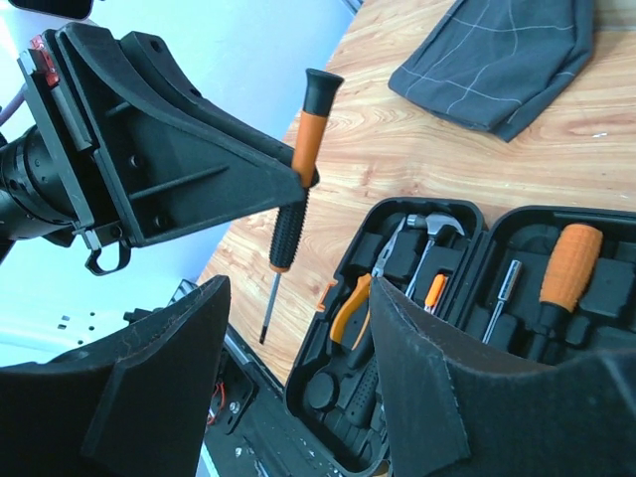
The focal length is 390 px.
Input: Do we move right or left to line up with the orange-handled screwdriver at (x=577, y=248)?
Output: Right.
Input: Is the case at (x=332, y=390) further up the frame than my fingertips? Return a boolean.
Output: False.
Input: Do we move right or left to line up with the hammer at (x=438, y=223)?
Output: Right.
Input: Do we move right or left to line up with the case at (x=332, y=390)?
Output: Right.
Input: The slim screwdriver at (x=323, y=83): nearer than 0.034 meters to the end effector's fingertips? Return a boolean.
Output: False
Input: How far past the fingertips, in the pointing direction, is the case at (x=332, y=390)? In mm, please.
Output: Approx. 46 millimeters.
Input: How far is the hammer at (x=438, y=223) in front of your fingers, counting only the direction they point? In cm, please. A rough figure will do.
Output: Approx. 17 centimeters.
